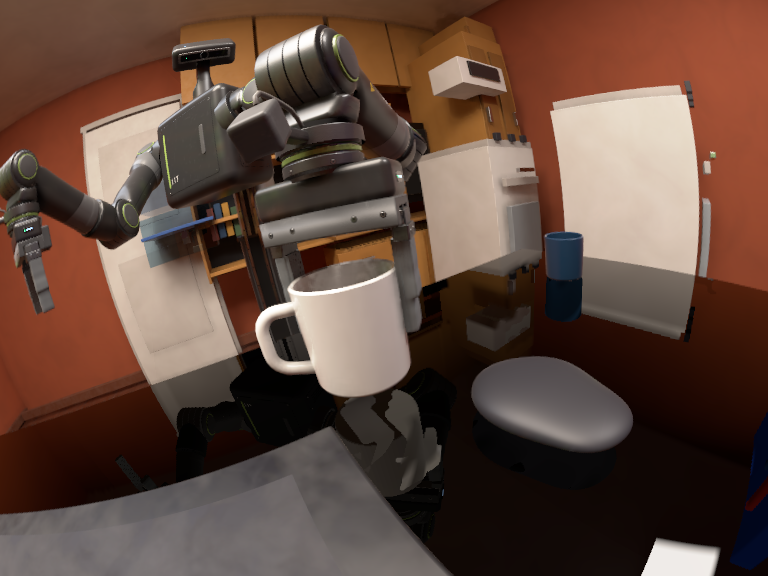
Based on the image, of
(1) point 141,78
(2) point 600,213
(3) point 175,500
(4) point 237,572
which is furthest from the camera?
(1) point 141,78

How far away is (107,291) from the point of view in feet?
5.630

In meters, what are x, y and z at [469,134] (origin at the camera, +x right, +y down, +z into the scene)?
(0.659, -1.182, 2.020)

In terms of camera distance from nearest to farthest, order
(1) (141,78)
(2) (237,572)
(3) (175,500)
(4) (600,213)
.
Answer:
(2) (237,572), (3) (175,500), (4) (600,213), (1) (141,78)

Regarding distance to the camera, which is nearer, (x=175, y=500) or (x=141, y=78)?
(x=175, y=500)

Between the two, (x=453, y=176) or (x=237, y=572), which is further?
(x=453, y=176)

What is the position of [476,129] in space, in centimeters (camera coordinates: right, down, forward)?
(69.5, -119.0, 194.5)

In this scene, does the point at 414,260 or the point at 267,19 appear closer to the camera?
the point at 414,260

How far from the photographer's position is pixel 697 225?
2.275 ft

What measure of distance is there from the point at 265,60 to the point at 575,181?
1461mm

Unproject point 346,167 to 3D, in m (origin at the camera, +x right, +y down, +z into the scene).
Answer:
(-0.025, -0.080, 0.186)

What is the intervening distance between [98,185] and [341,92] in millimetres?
2416

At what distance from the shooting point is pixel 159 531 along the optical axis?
104 mm

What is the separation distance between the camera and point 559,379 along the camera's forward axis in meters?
0.177

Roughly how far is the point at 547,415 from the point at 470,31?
9.124ft

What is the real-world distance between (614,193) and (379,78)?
2.107 meters

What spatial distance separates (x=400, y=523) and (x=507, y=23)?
10.176ft

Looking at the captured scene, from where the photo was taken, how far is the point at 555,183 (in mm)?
2064

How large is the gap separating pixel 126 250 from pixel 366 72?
2378 mm

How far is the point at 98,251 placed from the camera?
162.4cm

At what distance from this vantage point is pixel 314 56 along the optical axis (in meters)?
0.152

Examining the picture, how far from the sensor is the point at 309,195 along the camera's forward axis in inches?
7.80

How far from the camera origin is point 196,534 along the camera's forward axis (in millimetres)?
109
